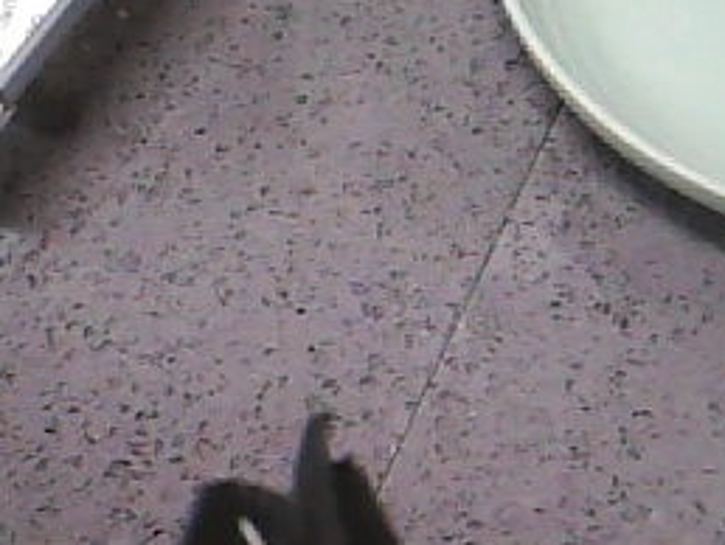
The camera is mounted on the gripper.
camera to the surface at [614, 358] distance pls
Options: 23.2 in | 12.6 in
12.6 in
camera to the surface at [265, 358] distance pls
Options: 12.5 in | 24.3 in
12.5 in
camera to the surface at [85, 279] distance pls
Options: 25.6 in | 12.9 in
12.9 in
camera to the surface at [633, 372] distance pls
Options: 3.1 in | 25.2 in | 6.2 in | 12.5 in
12.5 in
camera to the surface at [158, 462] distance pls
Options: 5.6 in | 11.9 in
11.9 in
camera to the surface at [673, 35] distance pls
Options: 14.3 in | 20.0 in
14.3 in
